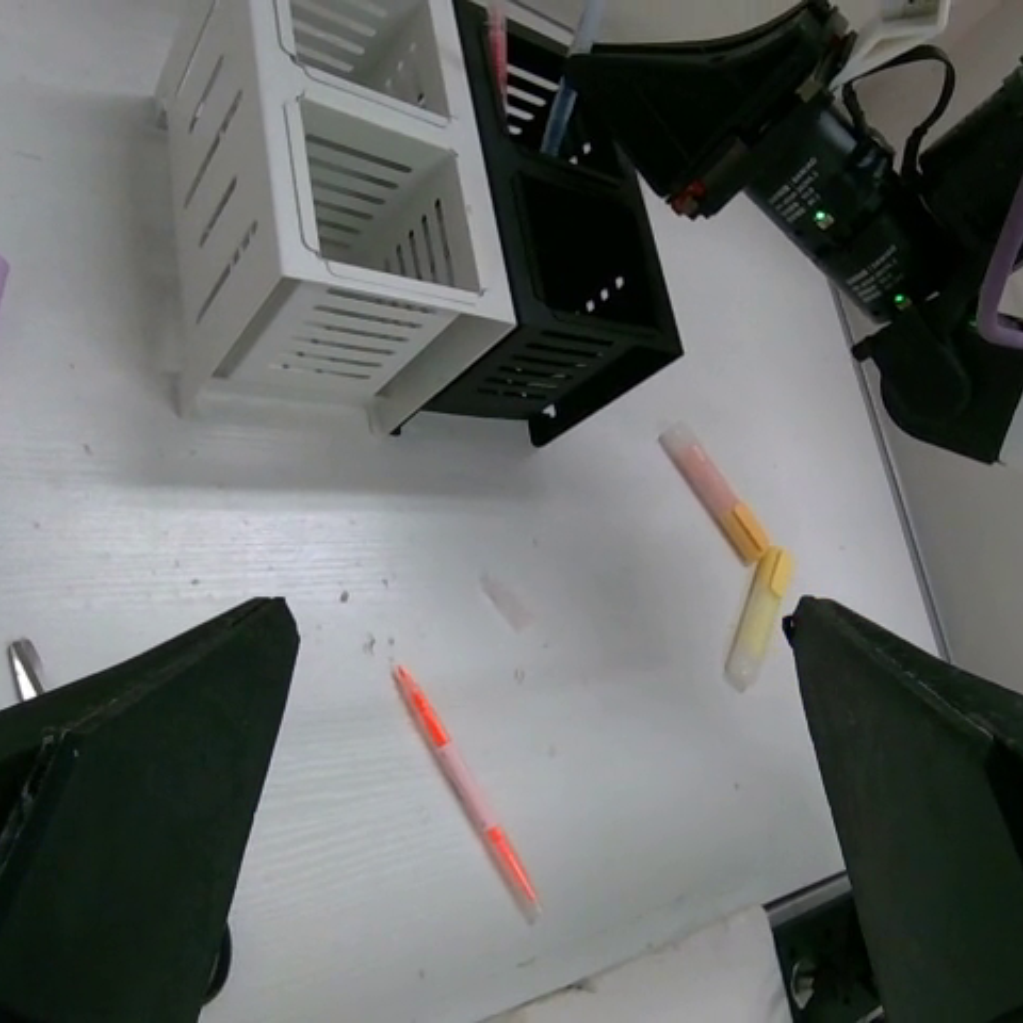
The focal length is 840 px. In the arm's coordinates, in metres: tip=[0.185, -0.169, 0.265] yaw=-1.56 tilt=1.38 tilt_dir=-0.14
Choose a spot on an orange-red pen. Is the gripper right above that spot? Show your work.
Orange-red pen: at (463, 787)
Where the gripper would land: (175, 783)
Error right in the image ≈ 0.134 m
Error up in the image ≈ 0.009 m
Image right, in the arm's axes = (cos(yaw), sin(yaw)) = (cos(-1.56), sin(-1.56)) = (0.011, -1.000)
Image up, in the arm's axes = (-sin(yaw), cos(yaw)) = (1.000, 0.011)
Move = error right × image right + error up × image up = 0.134 × (0.011, -1.000) + 0.009 × (1.000, 0.011) = (0.010, -0.134) m
Goal = tip + move = (0.185, -0.169) + (0.010, -0.134) = (0.195, -0.303) m
Distance to move = √(0.010² + (-0.134)²) = 0.134 m
Lined up (within 0.02 m)? 0.134 ≥ 0.02, so no
